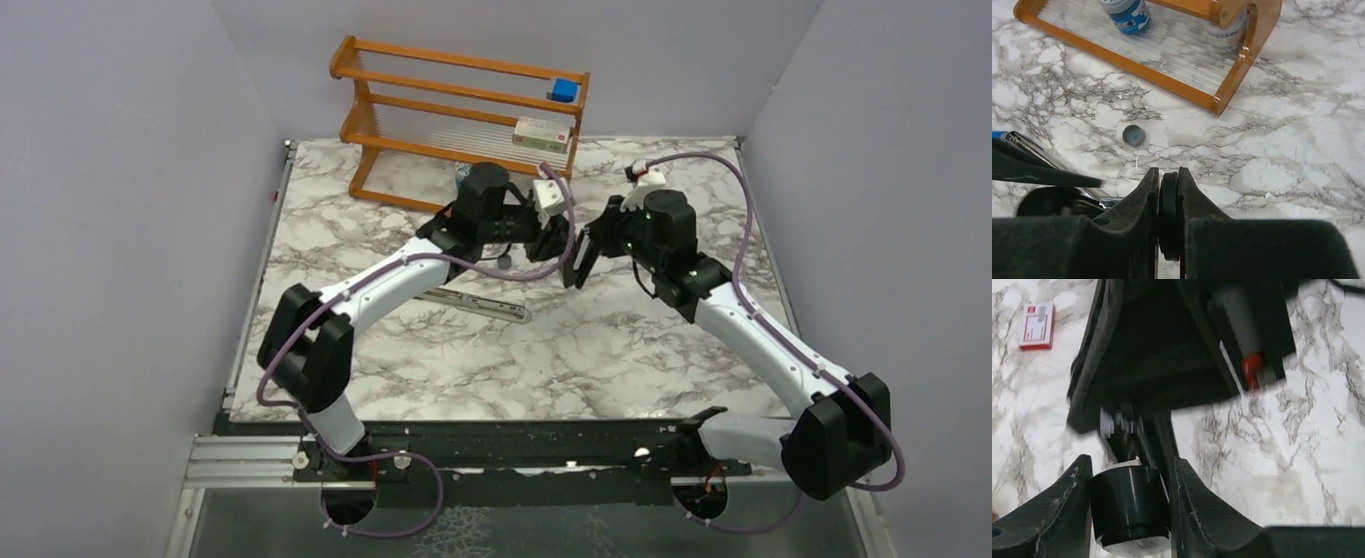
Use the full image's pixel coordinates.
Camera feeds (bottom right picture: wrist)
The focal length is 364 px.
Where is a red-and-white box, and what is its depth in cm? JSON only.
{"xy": [1037, 328], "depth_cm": 46.0}
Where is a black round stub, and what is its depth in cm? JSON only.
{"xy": [1129, 504], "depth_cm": 12.5}
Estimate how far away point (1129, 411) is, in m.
0.152
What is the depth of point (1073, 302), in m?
0.494
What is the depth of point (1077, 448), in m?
0.397
